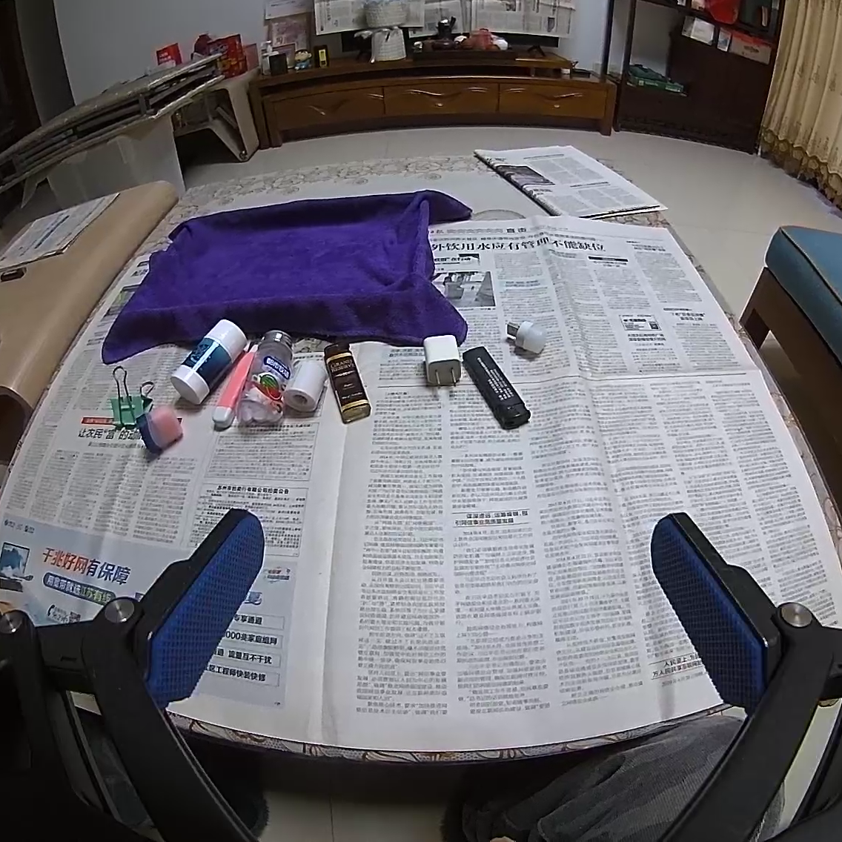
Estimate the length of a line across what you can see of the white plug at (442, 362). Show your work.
Physical size ≈ 4.1 cm
Opposite edges: (441, 335), (444, 385)
Size in pixels = sqrt((444 - 441)^2 + (385 - 335)^2) = 50 px
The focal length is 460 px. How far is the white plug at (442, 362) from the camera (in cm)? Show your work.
Distance = focal length * physical size / size in pixels = 460 * 4.1 / 50 = 37.7 cm
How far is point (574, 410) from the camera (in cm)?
34.8
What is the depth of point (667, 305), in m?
0.442
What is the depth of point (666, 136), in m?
2.137
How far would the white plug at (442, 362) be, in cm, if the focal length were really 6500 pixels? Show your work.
Distance = focal length * physical size / size in pixels = 6500 * 4.1 / 50 = 533.0 cm
